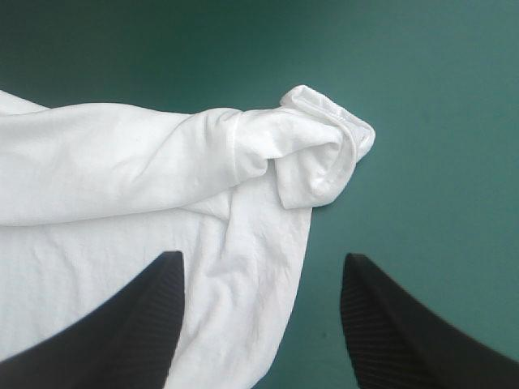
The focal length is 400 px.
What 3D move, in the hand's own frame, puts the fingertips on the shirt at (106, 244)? It's 13.4 cm left, 10.7 cm down and 20.3 cm forward in the gripper's frame.
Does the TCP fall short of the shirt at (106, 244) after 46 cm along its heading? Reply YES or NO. NO
